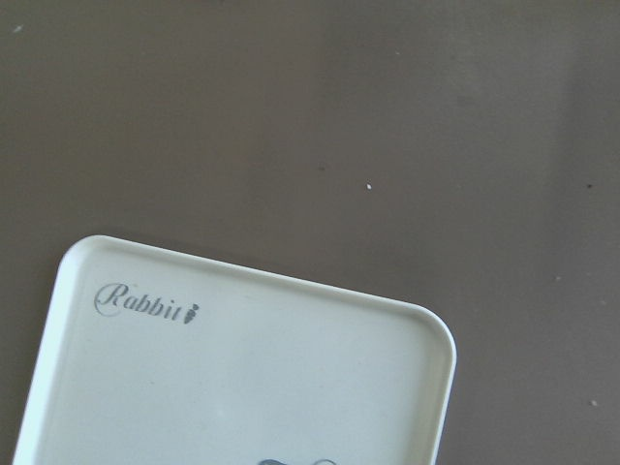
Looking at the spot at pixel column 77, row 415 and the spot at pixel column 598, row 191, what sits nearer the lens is the spot at pixel column 598, row 191.
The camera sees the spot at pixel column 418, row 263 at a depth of 13 inches.
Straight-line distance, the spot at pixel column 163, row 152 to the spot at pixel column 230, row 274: 4 inches.
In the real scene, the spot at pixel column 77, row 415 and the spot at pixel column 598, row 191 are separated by 17 inches, point to point.
